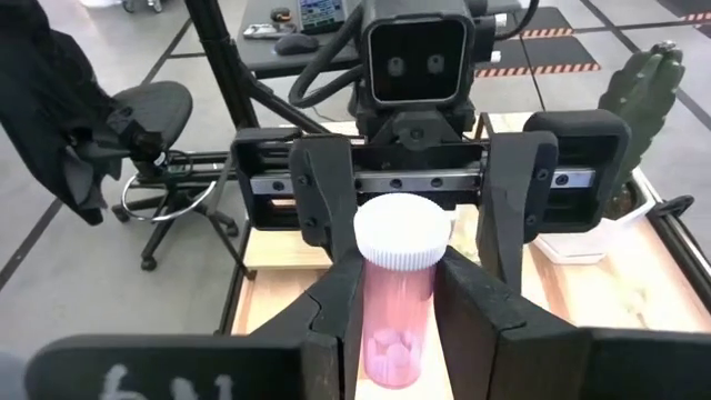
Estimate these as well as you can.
Question: Which way should a virtual pan shift the view, right or left, so that the plant pot at x=567, y=248 drifts toward the edge? Answer in JSON.
Answer: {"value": "left"}

Question: Which vertical line of a 3x3 composition grid lies farther from the plant pot at x=567, y=248: right or left? Answer in JSON.
Answer: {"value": "left"}

